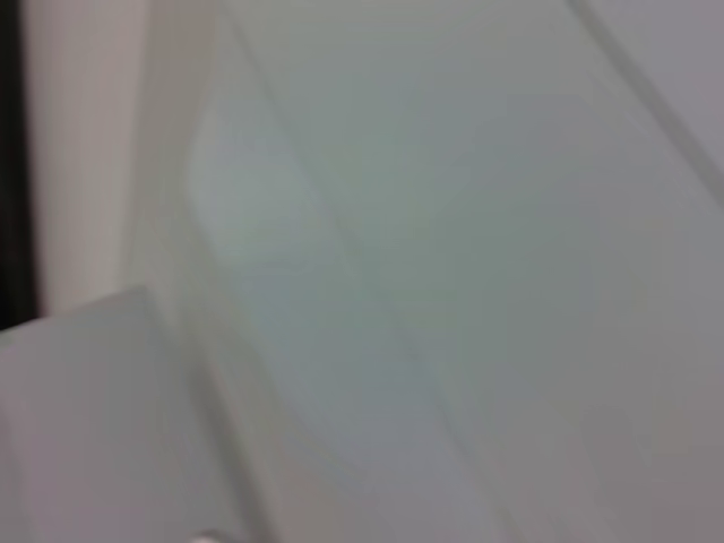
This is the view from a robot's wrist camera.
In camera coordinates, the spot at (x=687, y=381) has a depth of 37.4 cm.
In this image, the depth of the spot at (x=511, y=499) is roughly 51.5 cm.
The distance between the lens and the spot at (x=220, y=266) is 85.9 cm.
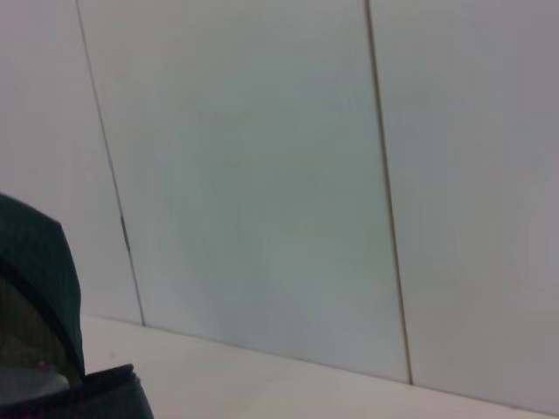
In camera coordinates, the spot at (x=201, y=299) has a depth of 57.1 cm.
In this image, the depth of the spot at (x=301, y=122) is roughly 43.2 cm.
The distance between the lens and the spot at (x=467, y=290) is 38.9 cm.
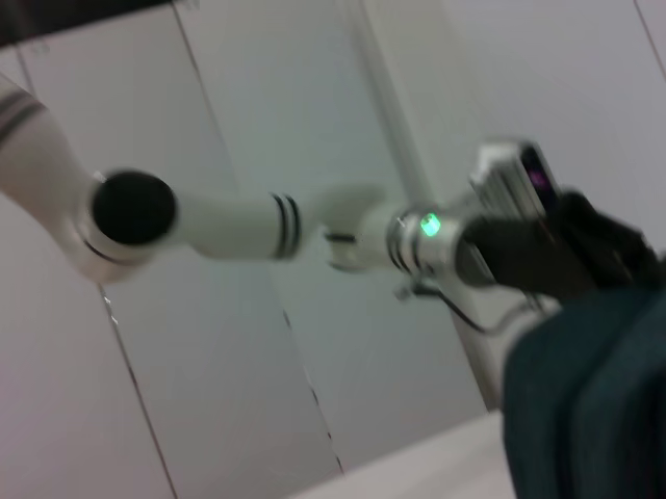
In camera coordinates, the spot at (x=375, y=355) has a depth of 135.7 cm.
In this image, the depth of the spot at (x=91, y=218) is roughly 44.7 cm.
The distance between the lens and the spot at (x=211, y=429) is 137.6 cm.
